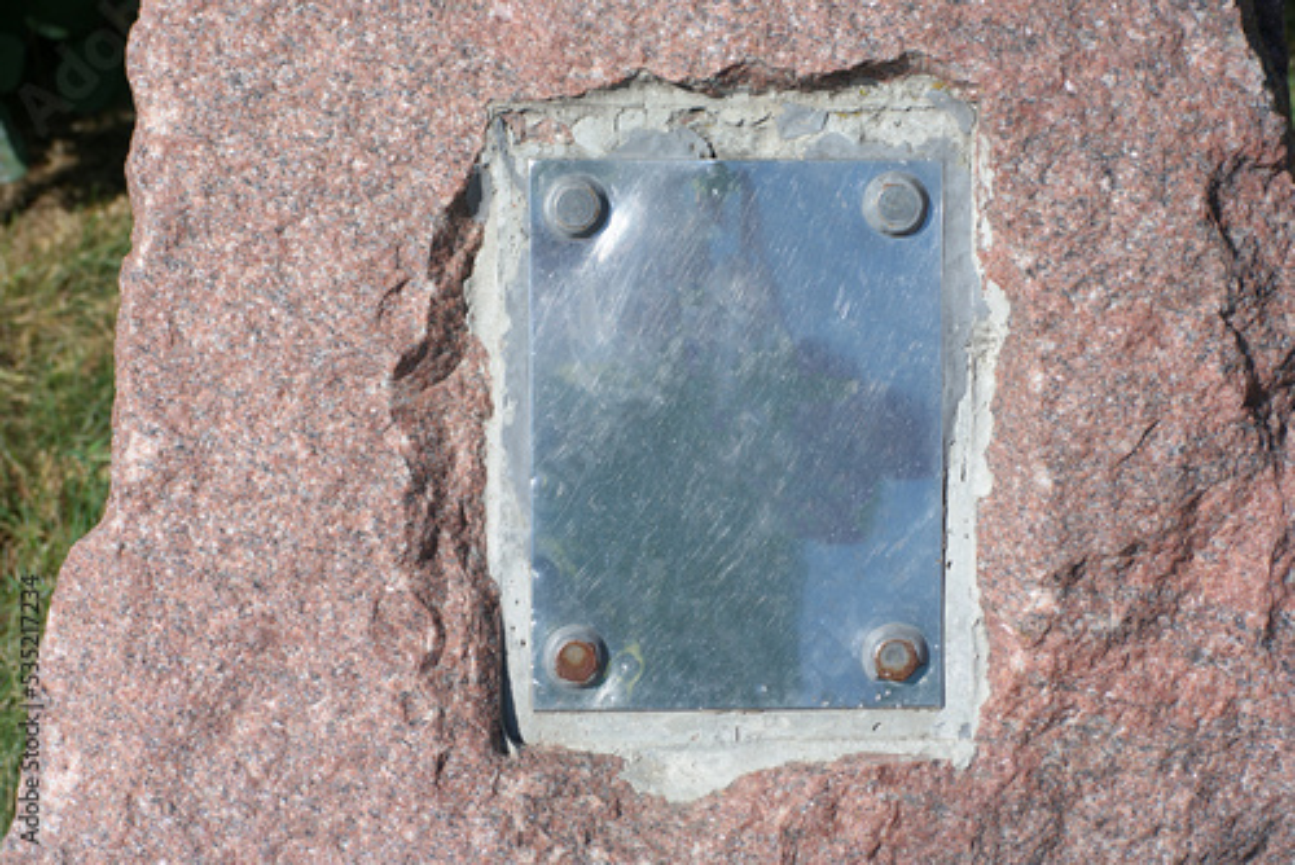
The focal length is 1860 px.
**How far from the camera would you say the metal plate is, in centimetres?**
Roughly 101.4 cm from the viewpoint.

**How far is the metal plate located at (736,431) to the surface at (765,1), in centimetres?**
Estimated: 23.3 cm.

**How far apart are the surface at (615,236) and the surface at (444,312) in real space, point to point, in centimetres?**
About 10.2 cm.

